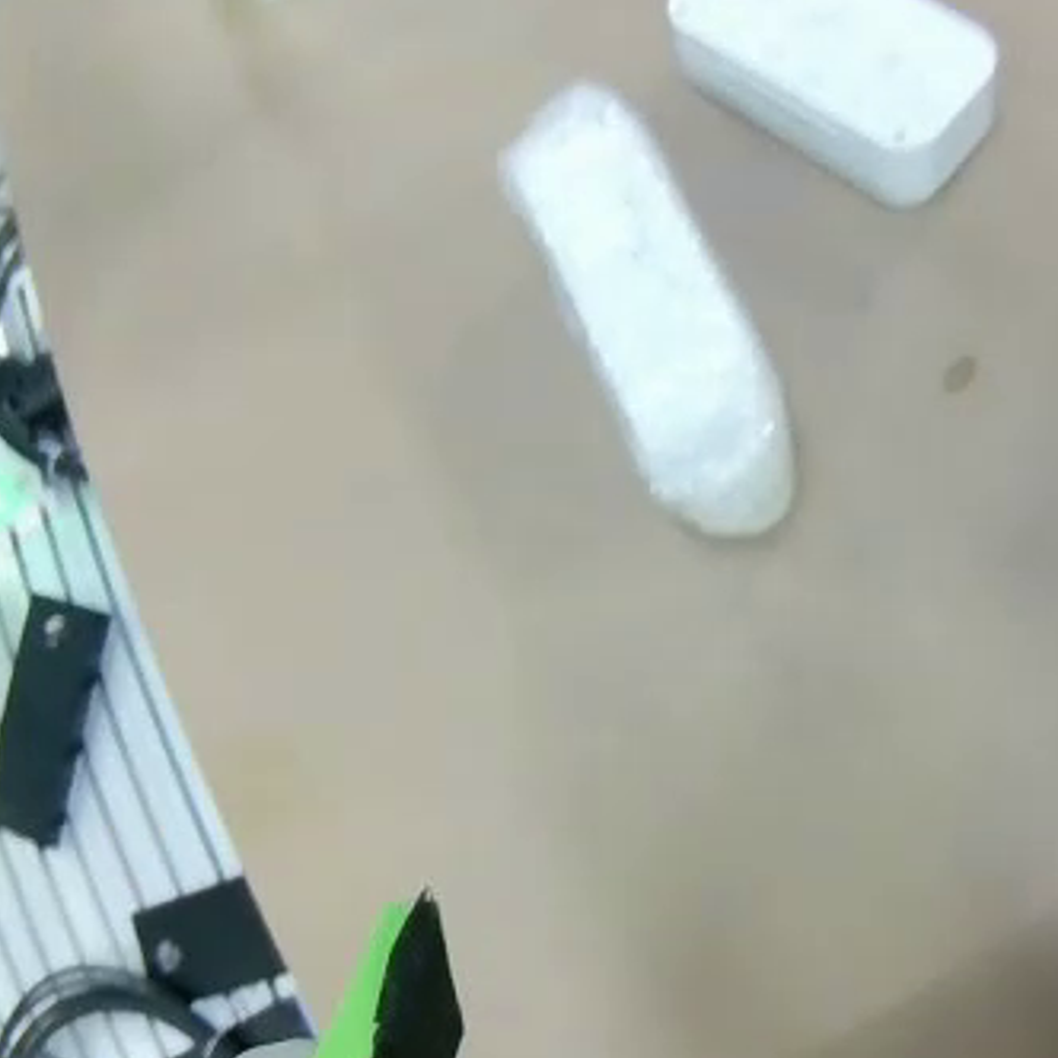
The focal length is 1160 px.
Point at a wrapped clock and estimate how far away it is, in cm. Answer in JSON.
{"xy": [648, 355], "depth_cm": 37.9}
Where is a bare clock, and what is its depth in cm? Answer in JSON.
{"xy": [836, 58], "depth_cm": 42.5}
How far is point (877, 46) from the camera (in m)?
0.42
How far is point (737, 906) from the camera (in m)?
0.42
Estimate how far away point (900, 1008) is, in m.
0.40
